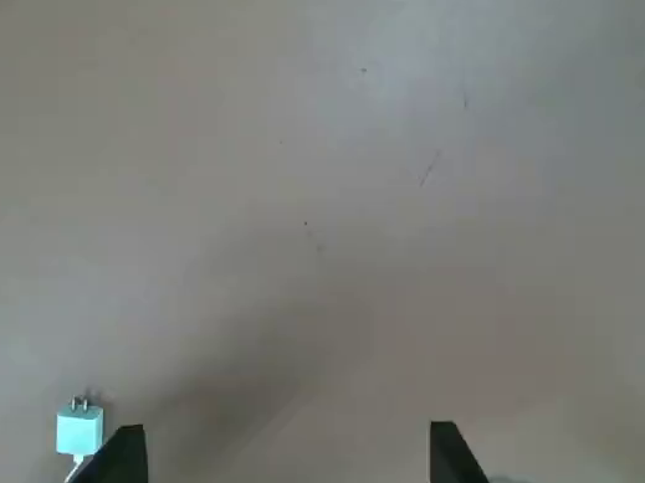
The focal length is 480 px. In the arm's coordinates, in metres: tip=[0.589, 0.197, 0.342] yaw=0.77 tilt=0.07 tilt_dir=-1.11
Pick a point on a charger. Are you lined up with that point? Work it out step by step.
Charger: pixel (81, 420)
Going straight down, the gripper lands at: (318, 252)
Error right in the image ≈ -0.243 m
Error up in the image ≈ -0.171 m
Image right, in the arm's axes = (cos(yaw), sin(yaw)) = (cos(0.77), sin(0.77)) = (0.718, 0.696)
Image up, in the arm's axes = (-sin(yaw), cos(yaw)) = (-0.696, 0.718)
Move = error right · image right + error up · image up = -0.243 · (0.718, 0.696) + (-0.171) · (-0.696, 0.718) = (-0.055, -0.292) m
New position = tip + move = (0.589, 0.197) + (-0.055, -0.292) = (0.534, -0.095) m
Distance to move = √((-0.055)² + (-0.292)²) = 0.297 m
Lined up (within 0.02 m)? 0.297 ≥ 0.02, so no
